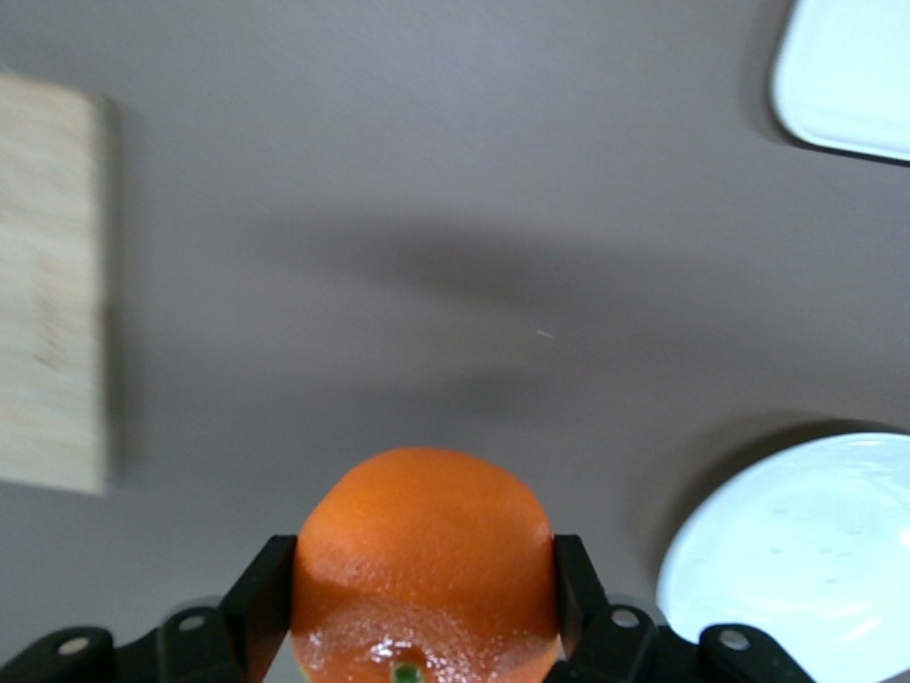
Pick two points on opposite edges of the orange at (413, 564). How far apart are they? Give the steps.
Actual size: about 6.6 cm
Endpoints: (295, 564), (553, 564)
Size in pixels = 553 - 295 = 258 px
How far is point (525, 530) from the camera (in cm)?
14.1
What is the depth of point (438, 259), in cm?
31.6
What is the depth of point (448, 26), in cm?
27.4
